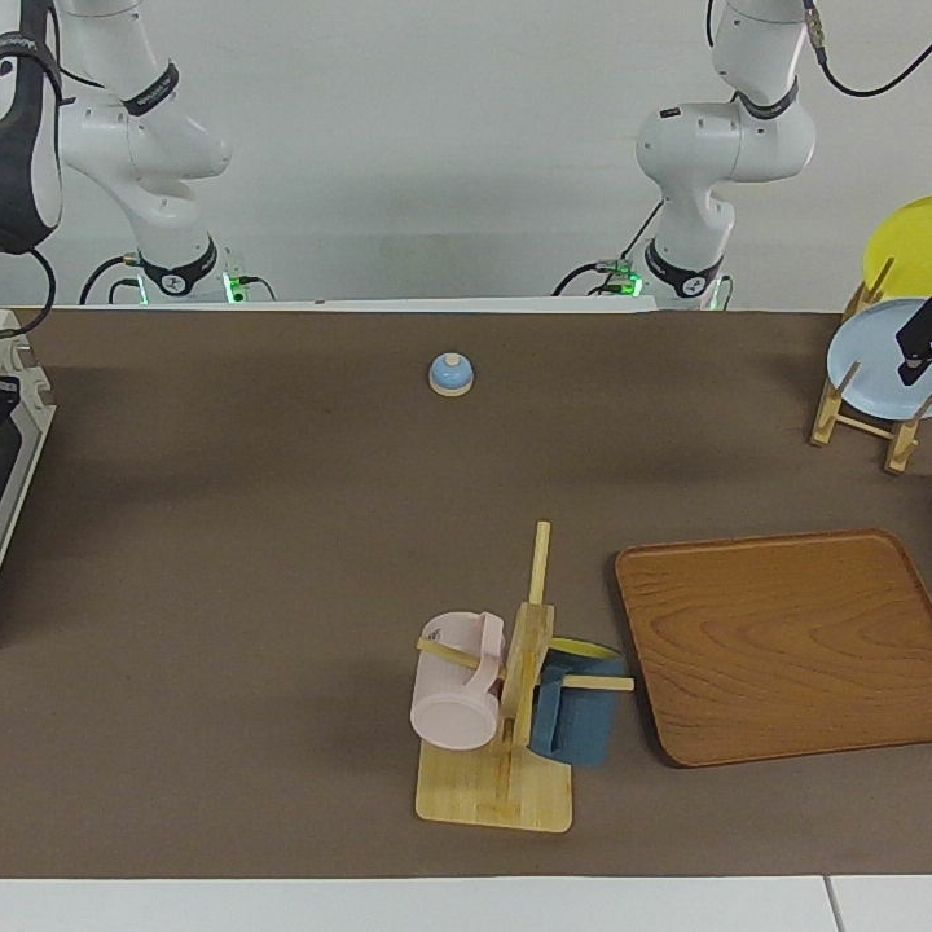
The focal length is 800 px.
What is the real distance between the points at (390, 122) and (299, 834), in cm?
137.6
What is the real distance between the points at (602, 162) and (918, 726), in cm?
130.3
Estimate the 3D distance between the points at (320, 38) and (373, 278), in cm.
60.0
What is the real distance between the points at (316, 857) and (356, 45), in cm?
140.0
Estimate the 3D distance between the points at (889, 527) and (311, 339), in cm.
83.8
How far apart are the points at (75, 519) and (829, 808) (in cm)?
93.1
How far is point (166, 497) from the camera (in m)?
1.04
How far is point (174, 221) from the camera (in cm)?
120.1
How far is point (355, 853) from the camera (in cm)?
79.3
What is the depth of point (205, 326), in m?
1.22
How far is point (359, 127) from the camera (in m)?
1.66
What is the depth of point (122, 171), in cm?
112.2
